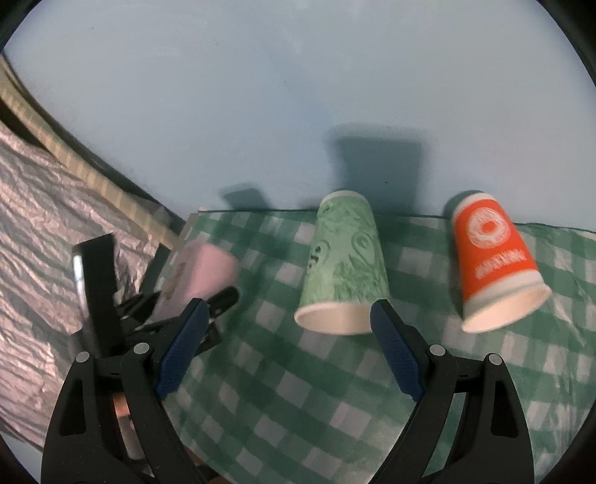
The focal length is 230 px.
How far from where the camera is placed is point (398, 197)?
0.777 ft

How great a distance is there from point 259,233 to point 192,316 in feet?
0.86

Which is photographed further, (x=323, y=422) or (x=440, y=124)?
(x=323, y=422)

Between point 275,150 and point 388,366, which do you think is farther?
point 275,150

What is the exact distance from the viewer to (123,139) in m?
0.30

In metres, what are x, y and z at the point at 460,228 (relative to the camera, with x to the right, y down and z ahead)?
(0.146, -0.015, 0.161)

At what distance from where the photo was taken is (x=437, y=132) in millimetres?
148

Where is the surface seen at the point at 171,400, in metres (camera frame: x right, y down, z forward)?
(-0.188, 0.241, 0.259)

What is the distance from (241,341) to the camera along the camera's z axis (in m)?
0.26

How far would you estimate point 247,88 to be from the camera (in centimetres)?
18.6

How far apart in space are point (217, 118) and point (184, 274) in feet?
0.61

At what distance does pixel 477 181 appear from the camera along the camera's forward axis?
0.16m

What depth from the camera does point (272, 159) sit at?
0.877ft

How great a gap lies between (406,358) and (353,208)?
0.15 meters

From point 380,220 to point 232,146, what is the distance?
207mm

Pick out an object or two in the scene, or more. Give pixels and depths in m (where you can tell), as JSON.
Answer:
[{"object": "upside-down orange paper cup", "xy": [495, 264]}, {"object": "pink cup", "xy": [201, 276], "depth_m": 0.175}, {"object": "upside-down green paper cup", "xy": [346, 264], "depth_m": 0.160}, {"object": "pale blue wall", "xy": [298, 112], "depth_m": 0.194}]

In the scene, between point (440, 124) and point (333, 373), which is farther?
point (333, 373)

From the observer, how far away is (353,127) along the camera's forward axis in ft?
0.61
